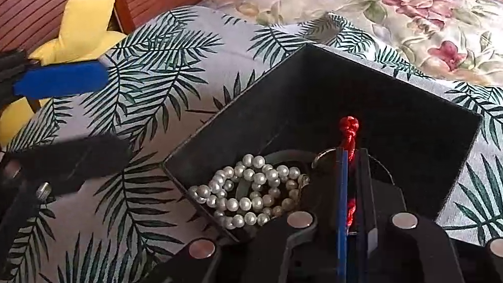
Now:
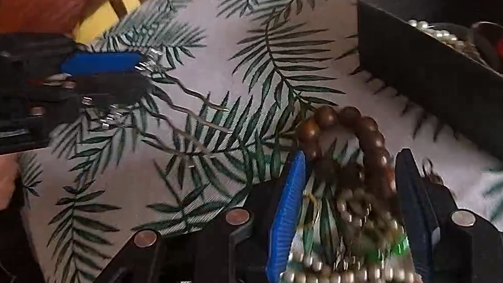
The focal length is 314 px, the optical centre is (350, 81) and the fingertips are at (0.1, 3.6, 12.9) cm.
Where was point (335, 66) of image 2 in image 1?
[176, 209]
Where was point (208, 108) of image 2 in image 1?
[79, 250]
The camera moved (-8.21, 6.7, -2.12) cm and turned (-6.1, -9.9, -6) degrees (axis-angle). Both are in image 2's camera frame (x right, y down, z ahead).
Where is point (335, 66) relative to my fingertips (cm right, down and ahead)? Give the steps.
In image 1: (176, 209)
Lens distortion: too large to triangulate
Estimated depth ≈ 22.4 cm
Right of the camera = (x - centre x) · depth / focal length = (335 - 350) · 22.4 / 314 = -1.1 cm
Down from the camera = (y - centre y) · depth / focal length = (66 - 81) · 22.4 / 314 = -1.1 cm
From the fingertips = (right, down, depth) - fingertips = (-1.1, -1.1, 22.4) - (0.1, 3.6, 12.9) = (-1.2, -4.7, 9.5) cm
Between the fingers? no
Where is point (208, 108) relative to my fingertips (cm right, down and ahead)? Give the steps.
In image 1: (79, 250)
Lens distortion: too large to triangulate
Estimated depth ≈ 20.2 cm
Right of the camera ≈ -9.9 cm
Down from the camera ≈ 1.9 cm
From the fingertips = (right, down, depth) - fingertips = (-9.9, 1.9, 20.2) - (0.1, 3.6, 12.9) = (-10.0, -1.7, 7.3) cm
Between the fingers? no
